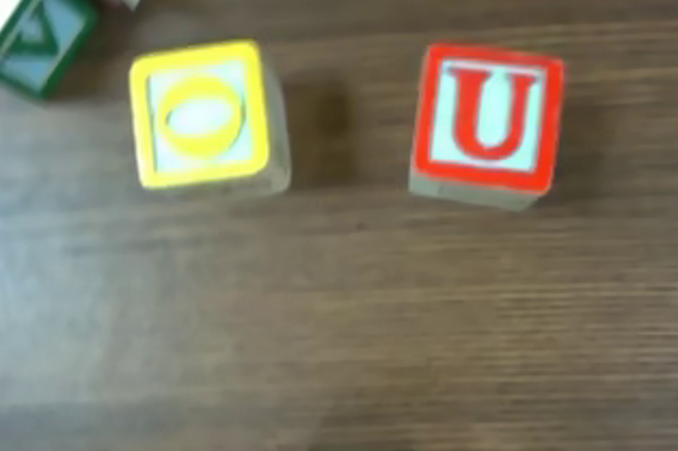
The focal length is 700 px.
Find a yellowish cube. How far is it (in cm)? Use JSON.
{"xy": [204, 87], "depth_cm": 15.6}
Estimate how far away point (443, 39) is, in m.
0.184
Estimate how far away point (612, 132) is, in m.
0.179
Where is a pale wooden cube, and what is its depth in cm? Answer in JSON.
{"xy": [482, 160], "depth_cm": 15.0}
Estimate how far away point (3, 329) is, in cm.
18.8
